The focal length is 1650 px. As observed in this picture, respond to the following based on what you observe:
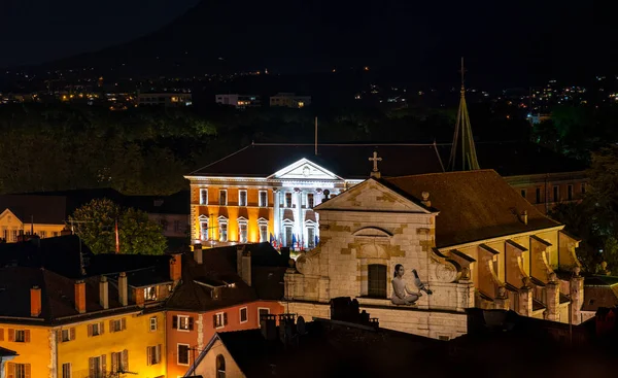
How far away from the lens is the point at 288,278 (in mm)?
69188

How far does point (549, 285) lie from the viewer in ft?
243

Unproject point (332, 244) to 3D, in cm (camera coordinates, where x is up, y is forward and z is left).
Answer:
(-231, 6844, -96)

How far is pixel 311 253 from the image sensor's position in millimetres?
69188

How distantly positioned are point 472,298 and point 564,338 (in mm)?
15617

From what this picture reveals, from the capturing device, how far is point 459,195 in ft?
244

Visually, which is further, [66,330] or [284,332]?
[66,330]

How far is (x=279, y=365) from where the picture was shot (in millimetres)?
49062

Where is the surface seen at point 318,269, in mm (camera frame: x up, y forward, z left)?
(-3339, 68562, -407)

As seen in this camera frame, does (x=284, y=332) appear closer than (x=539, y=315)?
Yes

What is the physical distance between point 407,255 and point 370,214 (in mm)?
2278

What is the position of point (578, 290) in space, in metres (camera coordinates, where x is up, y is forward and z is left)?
(-4.75, 76.88, -12.55)

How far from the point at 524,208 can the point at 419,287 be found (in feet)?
49.1

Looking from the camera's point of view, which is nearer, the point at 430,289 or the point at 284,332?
the point at 284,332

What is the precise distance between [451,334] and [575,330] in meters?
14.4

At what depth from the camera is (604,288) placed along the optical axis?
7888cm

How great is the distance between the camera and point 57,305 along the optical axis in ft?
257

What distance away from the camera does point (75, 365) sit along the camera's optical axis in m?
77.0

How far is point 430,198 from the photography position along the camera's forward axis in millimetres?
70688

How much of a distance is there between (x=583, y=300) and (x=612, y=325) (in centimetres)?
2751

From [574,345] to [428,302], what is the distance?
58.8ft
